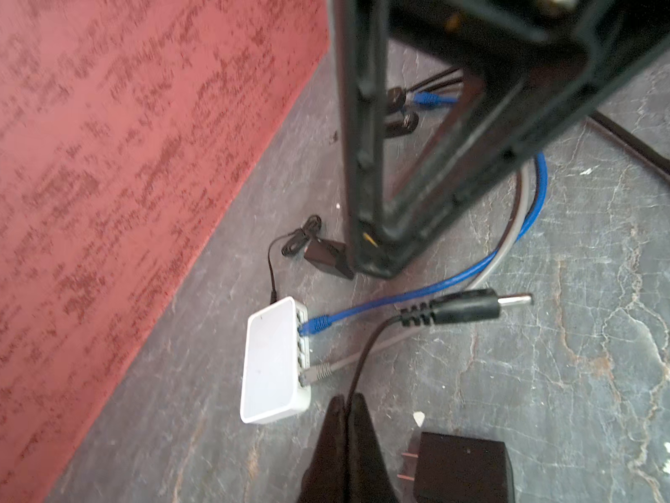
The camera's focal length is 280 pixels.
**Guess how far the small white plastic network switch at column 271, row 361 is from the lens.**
11.1 in

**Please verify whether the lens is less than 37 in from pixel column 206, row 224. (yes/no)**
yes

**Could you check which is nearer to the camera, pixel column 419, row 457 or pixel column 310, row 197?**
pixel column 419, row 457

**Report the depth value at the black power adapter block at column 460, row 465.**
6.1 in

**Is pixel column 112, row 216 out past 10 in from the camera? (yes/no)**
yes

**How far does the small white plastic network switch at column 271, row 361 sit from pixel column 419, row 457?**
6.4 in

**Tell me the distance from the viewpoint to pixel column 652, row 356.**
5.9 in

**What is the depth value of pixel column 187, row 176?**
20.6 in

